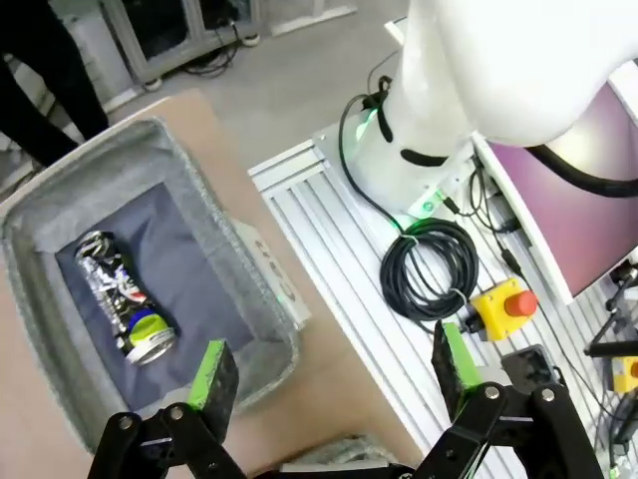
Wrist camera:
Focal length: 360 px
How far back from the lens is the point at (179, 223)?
Around 370mm
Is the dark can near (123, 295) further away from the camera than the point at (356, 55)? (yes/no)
No
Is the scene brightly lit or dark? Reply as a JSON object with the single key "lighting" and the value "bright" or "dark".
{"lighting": "bright"}
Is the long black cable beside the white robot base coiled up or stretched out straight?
Mostly coiled up
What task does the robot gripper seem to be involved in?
It seems to be picking up a can from, or placing it into, a grey fabric bin.
